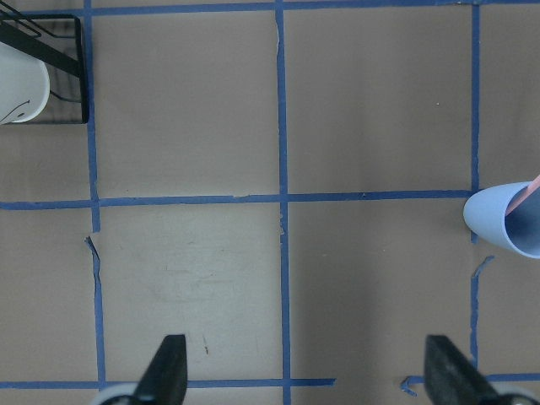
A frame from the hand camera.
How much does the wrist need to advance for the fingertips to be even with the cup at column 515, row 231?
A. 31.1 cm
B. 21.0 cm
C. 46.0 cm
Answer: A
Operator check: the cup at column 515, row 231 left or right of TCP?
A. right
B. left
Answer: A
